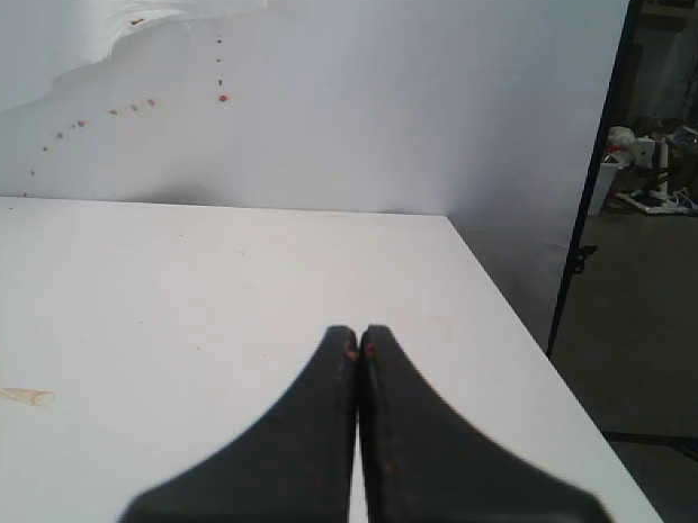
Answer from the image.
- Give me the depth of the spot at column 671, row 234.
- 291 centimeters.
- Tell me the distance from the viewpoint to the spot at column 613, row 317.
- 207 centimeters.
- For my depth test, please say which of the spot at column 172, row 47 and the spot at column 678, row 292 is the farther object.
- The spot at column 678, row 292.
